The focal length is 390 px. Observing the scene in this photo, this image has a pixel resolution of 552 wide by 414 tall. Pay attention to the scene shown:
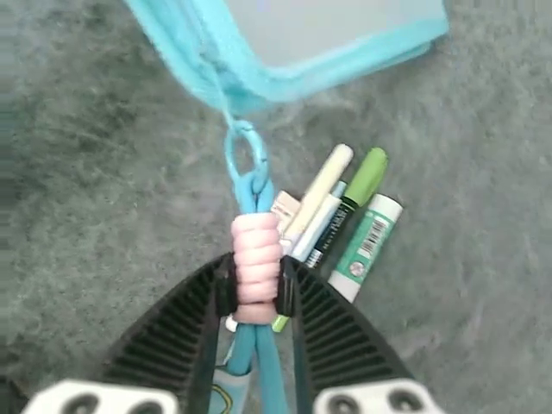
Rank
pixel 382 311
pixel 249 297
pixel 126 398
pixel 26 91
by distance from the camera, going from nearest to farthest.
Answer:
pixel 126 398 → pixel 249 297 → pixel 26 91 → pixel 382 311

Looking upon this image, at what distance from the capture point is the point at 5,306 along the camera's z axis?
22.9 centimetres

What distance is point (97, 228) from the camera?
23.7 centimetres

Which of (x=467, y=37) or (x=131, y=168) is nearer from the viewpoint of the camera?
(x=131, y=168)

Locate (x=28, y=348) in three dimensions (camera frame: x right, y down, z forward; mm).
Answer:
(-153, 84, 232)

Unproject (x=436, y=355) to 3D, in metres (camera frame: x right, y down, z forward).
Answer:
(0.112, 0.109, 0.286)

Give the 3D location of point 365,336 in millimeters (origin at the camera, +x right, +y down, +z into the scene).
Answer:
(19, 31, 94)

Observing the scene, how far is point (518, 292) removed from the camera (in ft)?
0.987

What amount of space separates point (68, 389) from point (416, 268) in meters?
0.248

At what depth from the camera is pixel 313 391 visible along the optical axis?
0.263 feet

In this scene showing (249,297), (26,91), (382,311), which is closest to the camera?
(249,297)

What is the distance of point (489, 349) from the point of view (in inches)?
11.65

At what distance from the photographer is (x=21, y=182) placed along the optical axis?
0.748 feet

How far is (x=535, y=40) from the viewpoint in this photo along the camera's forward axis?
0.992ft

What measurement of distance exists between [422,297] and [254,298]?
0.641 feet

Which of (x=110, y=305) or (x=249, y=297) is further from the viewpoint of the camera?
(x=110, y=305)

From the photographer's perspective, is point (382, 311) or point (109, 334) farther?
point (382, 311)

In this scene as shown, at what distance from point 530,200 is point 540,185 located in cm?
1.5

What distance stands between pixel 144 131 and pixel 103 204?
2.02 inches

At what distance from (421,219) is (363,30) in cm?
13.8

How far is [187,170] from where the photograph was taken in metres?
0.246

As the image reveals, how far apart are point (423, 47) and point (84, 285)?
10.92 inches

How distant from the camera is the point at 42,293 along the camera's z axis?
0.233 meters
